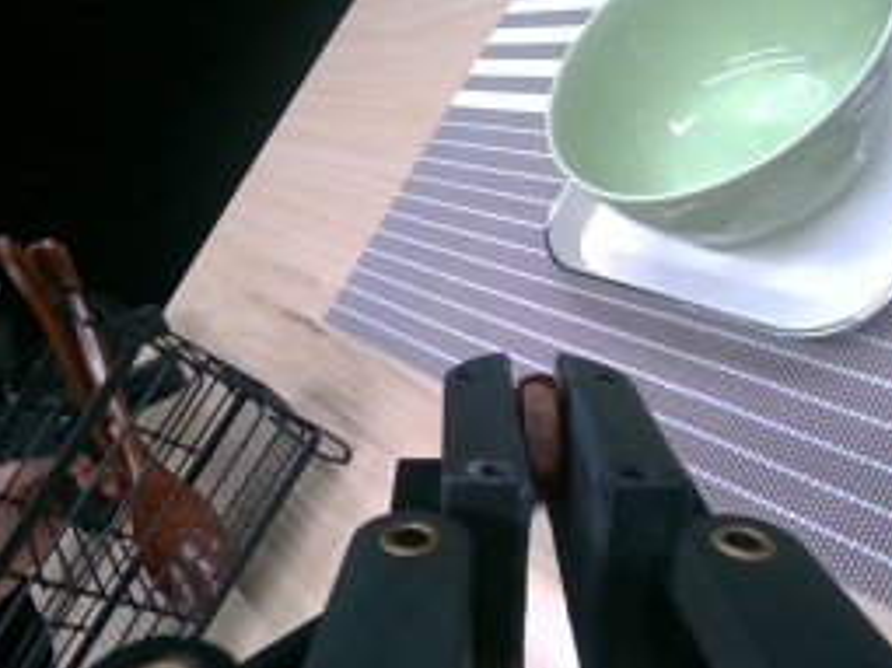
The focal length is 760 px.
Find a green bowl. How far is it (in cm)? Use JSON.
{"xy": [729, 64], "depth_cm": 30.8}
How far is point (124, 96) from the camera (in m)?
0.865
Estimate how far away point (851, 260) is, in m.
0.262
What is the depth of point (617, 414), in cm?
8.9
